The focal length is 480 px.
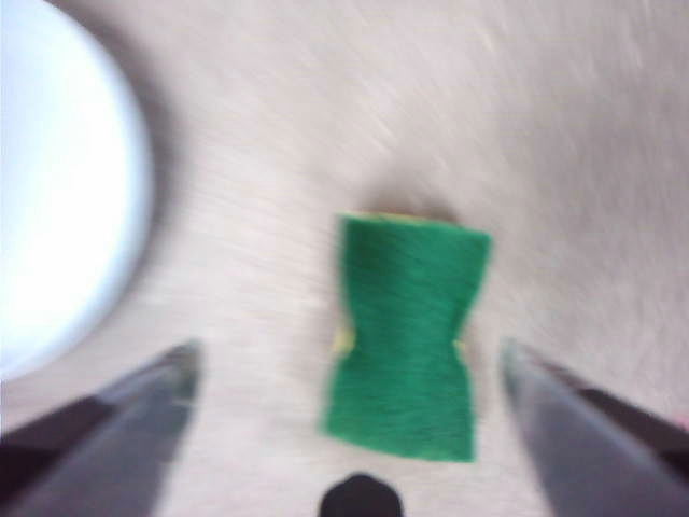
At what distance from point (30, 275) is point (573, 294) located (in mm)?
268

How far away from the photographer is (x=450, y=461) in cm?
6.4

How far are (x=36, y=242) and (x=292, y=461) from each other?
0.755ft

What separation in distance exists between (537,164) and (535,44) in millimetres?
61

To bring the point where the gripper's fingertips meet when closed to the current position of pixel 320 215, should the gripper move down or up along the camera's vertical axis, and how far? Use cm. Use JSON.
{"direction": "up", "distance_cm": 4.7}

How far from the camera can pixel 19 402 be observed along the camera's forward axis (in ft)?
0.81

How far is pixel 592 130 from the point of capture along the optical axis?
24.1 centimetres

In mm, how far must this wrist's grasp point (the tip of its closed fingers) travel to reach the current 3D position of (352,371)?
78

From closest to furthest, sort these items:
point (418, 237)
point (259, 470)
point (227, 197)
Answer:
point (259, 470) < point (418, 237) < point (227, 197)

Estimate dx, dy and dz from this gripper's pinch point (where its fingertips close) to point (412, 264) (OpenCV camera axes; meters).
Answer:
(0.025, -0.023, 0.071)

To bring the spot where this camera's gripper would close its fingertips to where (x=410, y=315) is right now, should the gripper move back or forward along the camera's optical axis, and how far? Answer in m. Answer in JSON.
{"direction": "forward", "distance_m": 0.073}

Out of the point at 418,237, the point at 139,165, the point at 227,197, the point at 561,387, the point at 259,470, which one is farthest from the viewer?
the point at 227,197

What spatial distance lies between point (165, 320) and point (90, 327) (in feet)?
0.12

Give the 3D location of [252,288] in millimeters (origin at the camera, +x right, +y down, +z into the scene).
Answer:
(-51, 16, 244)

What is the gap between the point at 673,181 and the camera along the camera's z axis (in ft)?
0.78

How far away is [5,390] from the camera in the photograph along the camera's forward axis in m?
0.25

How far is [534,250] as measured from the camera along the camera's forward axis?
0.24 m

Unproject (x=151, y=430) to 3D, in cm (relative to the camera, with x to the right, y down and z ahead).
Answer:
(-3.6, 3.1, 8.7)

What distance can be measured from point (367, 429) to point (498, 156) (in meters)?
0.14

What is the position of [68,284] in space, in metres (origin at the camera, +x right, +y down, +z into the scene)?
(-0.141, 0.014, 0.241)

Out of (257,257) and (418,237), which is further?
(257,257)

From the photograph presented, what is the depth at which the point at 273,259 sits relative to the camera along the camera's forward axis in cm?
24.4

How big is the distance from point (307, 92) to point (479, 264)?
12.5cm

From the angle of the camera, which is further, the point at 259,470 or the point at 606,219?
the point at 606,219

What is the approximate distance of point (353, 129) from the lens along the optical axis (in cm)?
24.7

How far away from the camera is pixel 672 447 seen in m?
0.07
